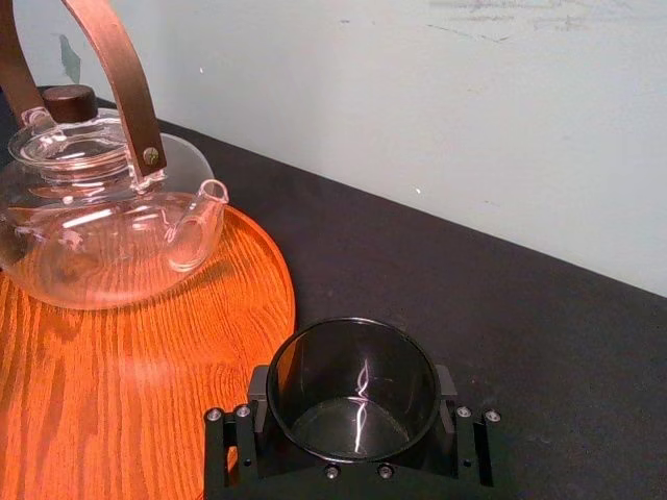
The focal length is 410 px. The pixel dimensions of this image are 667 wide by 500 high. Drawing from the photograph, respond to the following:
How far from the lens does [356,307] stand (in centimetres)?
27.9

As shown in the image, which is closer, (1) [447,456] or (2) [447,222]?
(1) [447,456]

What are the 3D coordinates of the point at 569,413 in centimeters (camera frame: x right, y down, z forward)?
(12.4, 8.3, 21.5)

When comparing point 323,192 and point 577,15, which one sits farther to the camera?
point 323,192

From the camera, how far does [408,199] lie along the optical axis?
391 millimetres

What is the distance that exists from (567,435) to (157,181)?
0.267 meters

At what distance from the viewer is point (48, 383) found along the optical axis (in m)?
0.225

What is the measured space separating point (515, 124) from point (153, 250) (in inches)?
10.53

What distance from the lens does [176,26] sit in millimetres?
476

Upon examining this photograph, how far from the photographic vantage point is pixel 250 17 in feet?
1.323

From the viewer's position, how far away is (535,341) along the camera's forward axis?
0.839 ft

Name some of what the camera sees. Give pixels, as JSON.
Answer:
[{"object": "dark smoky glass", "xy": [354, 388]}]

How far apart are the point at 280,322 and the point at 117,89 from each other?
159mm

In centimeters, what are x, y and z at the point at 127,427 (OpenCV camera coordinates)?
(-10.5, 8.6, 20.5)

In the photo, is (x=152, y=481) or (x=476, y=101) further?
(x=476, y=101)

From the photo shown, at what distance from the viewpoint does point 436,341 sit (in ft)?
0.840

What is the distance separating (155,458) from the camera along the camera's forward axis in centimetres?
19.2

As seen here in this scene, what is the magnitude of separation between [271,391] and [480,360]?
0.138m
